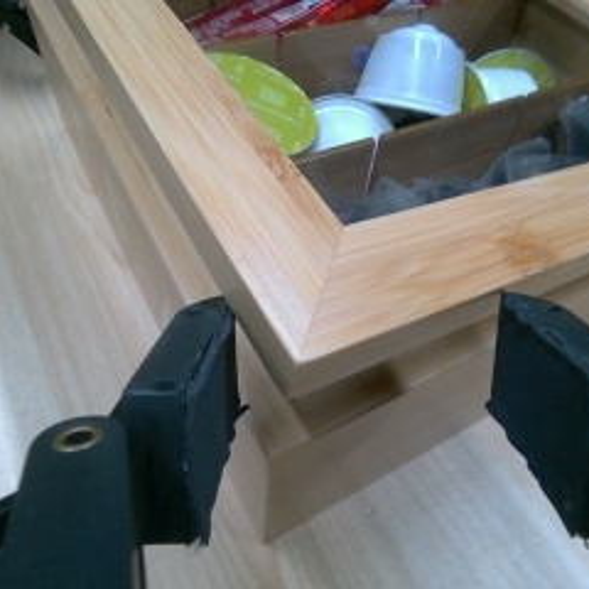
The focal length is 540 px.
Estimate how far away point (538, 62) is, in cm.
25.0
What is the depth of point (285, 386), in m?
0.083
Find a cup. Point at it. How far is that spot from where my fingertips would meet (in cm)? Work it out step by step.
Where the fingertips would meet: pixel (362, 325), depth ≈ 11.2 cm
Cup: pixel (418, 60), depth ≈ 21.3 cm
Forward = object depth − fingertip depth = 21.3 − 11.2 = 10.1 cm
Right of the fingertips ≈ 3.0 cm
Down from the fingertips ≈ -10.0 cm
Total distance = √(forward² + right² + down²) = √(10.1² + 3.0² + (-10.0)²) = 14.5 cm
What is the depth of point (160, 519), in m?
0.070
